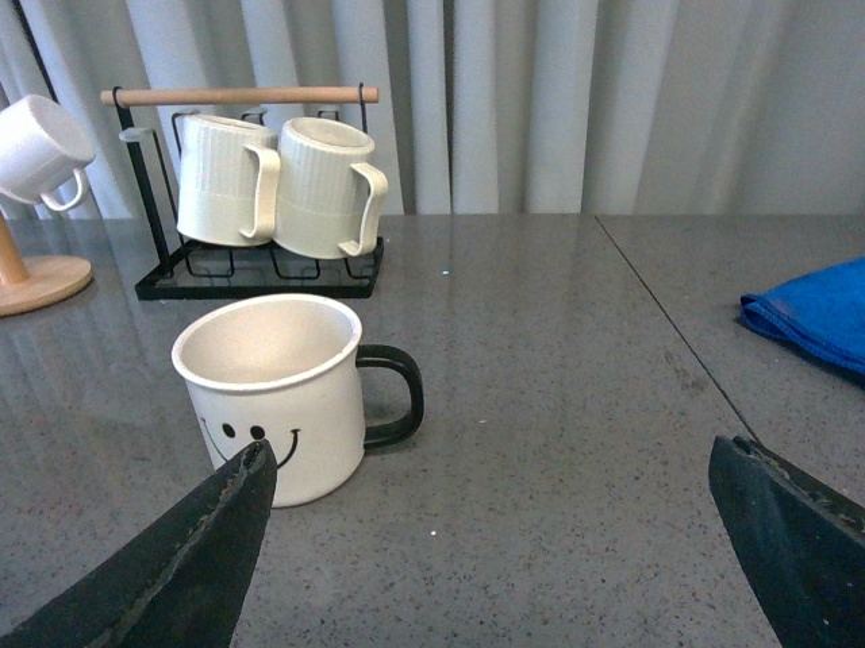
Operator: The blue cloth at x=811, y=317 right of the gripper? (Y/N)
Robot: Y
Operator: Forward distance along the approach axis, fingertips to the blue cloth at x=811, y=317? In centimeters, please. Digits only.
Robot: 30.1
